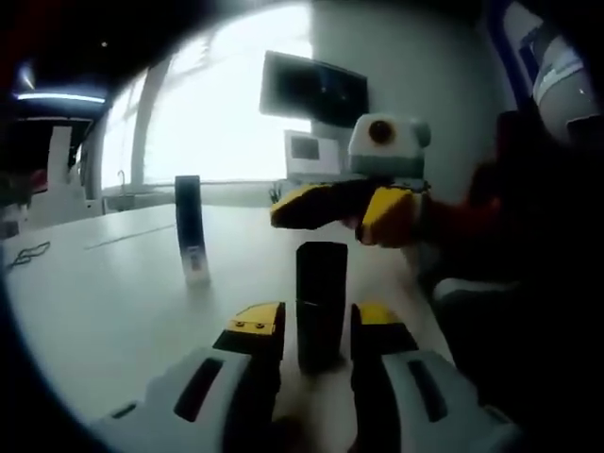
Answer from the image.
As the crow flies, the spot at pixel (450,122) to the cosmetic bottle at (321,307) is 1369 mm.
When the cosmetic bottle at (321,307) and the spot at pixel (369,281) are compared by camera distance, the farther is the spot at pixel (369,281).
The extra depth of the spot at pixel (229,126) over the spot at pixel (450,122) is 378 mm.
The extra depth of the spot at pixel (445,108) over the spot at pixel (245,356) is 823 mm.
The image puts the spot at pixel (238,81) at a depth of 1199 mm.
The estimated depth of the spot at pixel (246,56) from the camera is 1149 mm.
